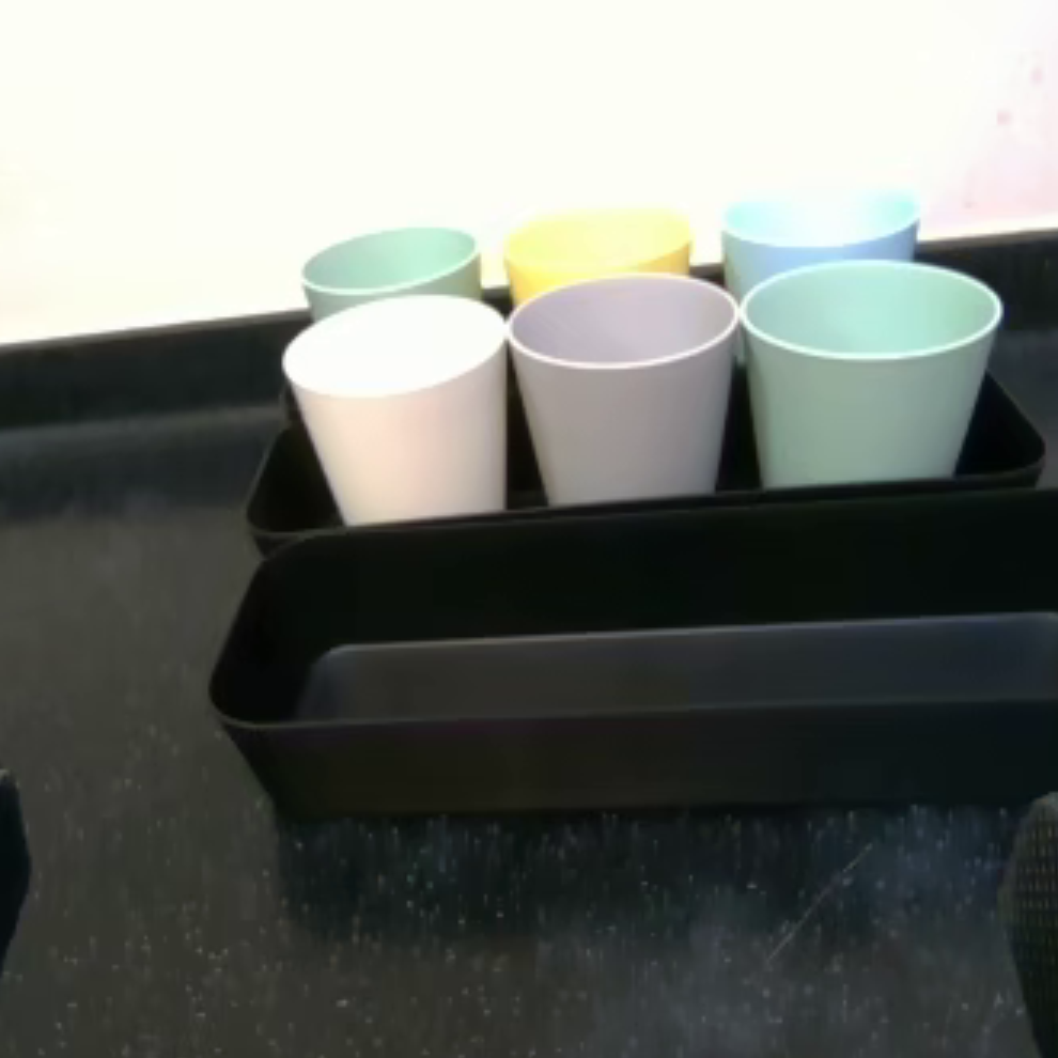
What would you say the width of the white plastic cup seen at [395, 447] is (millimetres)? roughly 70 millimetres
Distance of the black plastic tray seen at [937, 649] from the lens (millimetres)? roughly 326 millimetres
